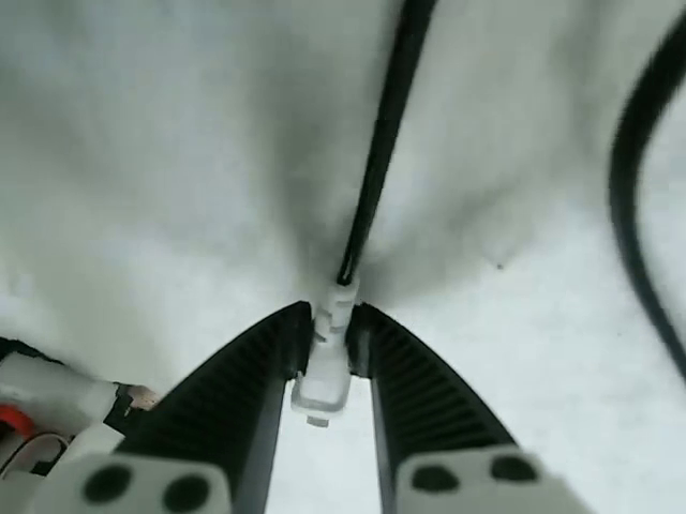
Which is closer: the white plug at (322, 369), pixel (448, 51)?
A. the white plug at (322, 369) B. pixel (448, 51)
B.

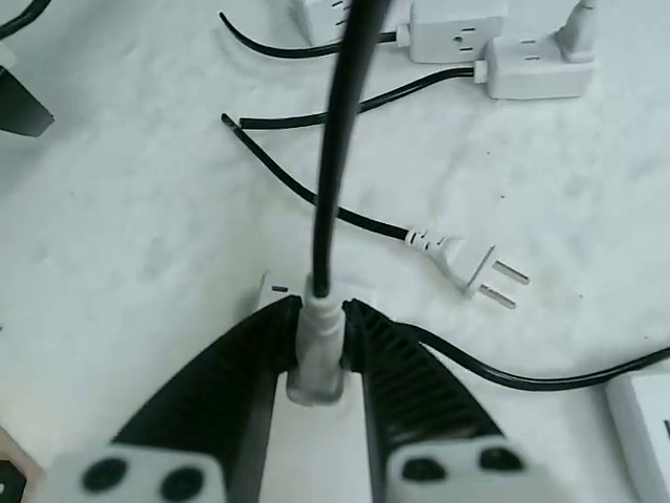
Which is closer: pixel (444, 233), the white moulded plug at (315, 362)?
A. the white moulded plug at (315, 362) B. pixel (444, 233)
A.

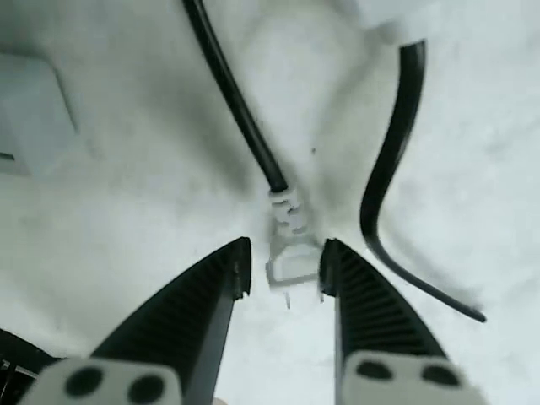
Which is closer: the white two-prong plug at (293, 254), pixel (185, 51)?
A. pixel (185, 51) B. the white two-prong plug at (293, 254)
A.

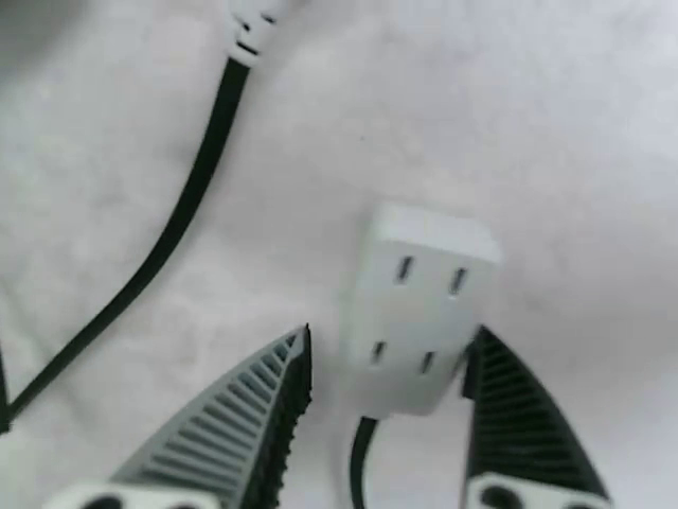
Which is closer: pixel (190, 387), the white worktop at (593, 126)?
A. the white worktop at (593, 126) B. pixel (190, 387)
A.

